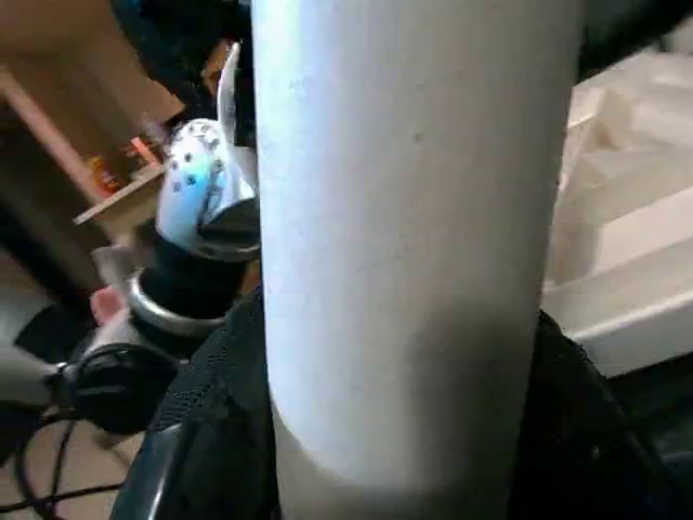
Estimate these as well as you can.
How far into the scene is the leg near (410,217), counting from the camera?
2.1 inches

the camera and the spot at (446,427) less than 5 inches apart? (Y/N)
Y

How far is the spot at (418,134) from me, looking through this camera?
2.0 inches

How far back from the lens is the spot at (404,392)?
2.4 inches

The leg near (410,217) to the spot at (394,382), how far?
0.9 inches

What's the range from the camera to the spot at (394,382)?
2.4 inches

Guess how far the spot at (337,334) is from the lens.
2.4 inches

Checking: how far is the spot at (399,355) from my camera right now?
2.4 inches

